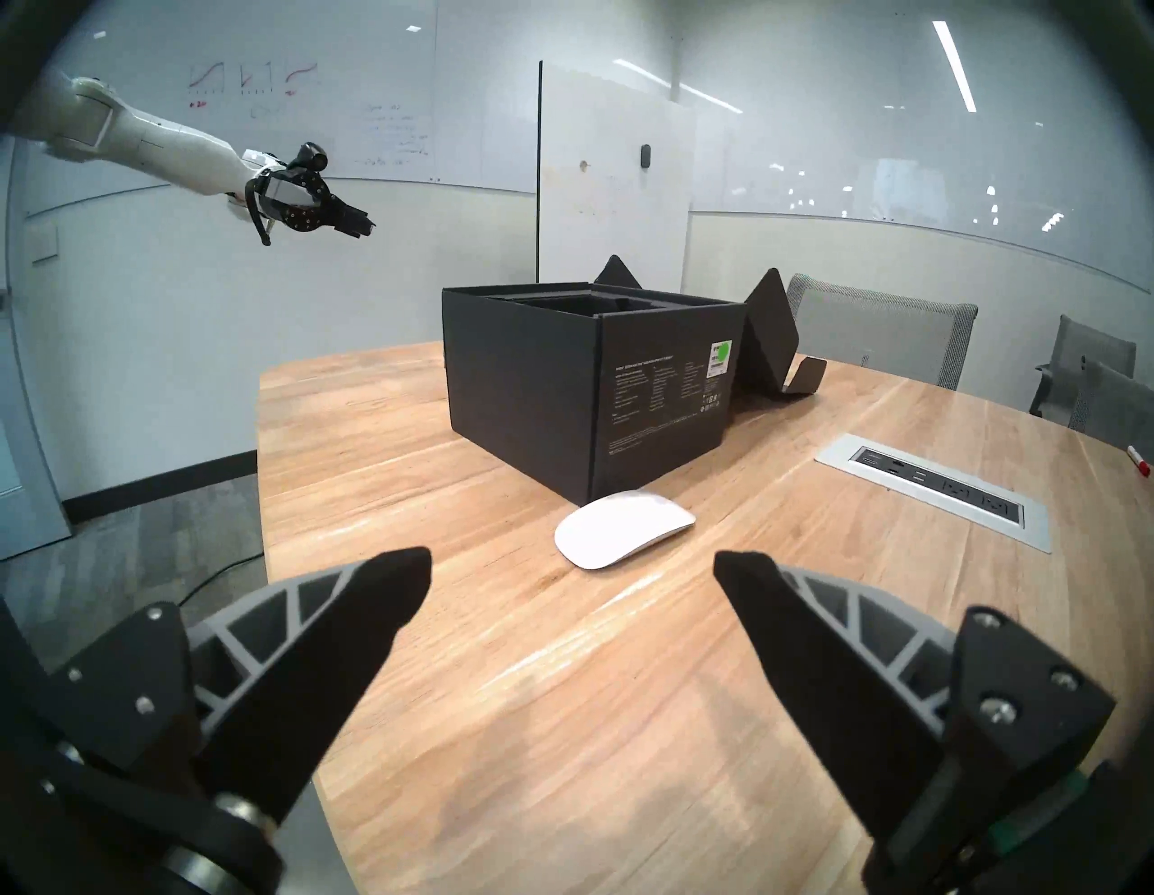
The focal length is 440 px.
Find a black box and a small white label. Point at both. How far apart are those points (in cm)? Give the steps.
Black box: pixel (595, 386), depth ≈ 30.7 cm
Small white label: pixel (719, 352), depth ≈ 40.9 cm
Difference across the image ≈ 13.1 cm
Depth difference = 40.9 - 30.7 = 10.2 cm
Total distance = √(difference across the image² + depth difference²) = √(13.1² + 10.2²) = 16.6 cm
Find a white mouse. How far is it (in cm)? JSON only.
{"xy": [615, 526], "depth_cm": 30.7}
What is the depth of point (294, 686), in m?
0.06
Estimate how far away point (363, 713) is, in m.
0.19
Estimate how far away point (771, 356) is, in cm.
51.6
